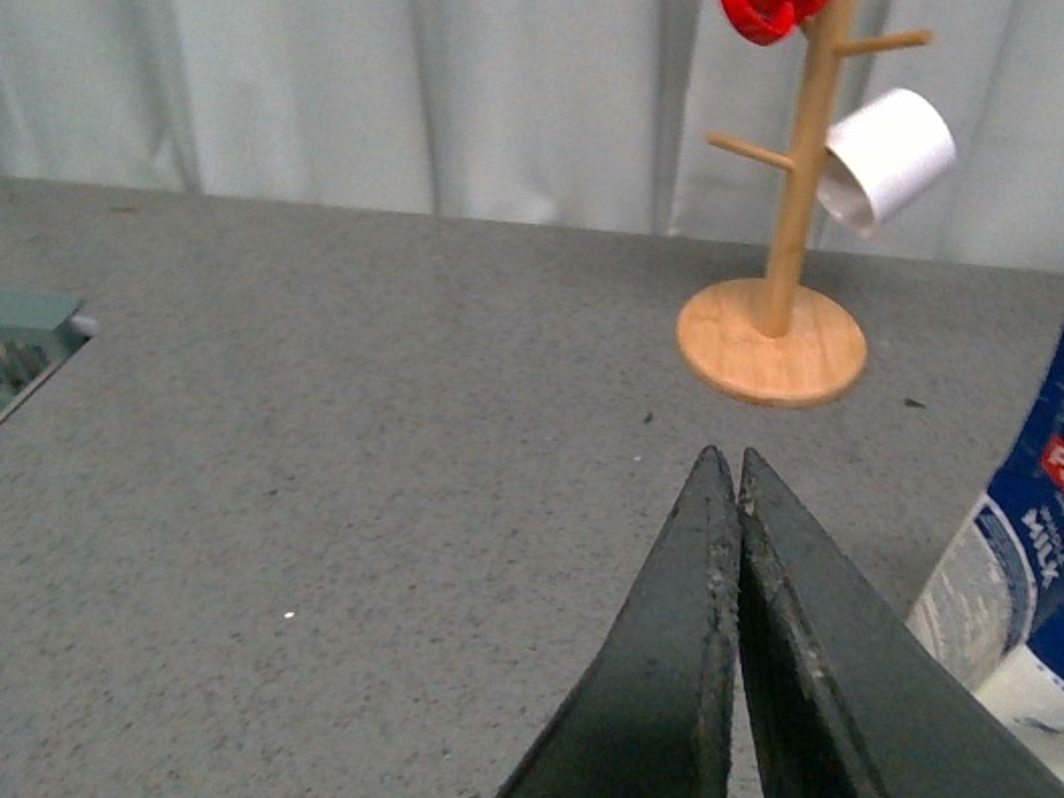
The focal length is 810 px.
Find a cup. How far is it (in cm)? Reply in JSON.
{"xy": [893, 146], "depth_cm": 46.8}
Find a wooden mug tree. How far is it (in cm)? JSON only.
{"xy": [768, 341], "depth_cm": 54.4}
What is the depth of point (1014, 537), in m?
0.30
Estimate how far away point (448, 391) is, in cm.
50.1
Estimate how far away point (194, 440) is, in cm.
45.5
